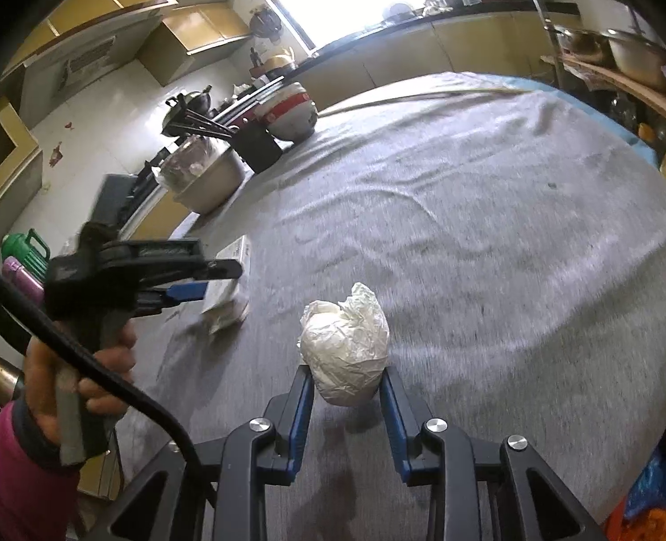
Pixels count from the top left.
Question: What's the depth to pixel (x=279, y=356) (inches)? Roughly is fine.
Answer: 7 in

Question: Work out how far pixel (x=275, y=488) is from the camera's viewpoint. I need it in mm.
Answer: 116 mm

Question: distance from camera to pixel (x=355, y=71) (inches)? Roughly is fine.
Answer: 46 in

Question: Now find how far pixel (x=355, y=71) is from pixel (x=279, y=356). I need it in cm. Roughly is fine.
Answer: 152 cm

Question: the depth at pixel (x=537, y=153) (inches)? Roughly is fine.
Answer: 7 in

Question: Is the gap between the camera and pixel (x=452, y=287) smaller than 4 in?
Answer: No

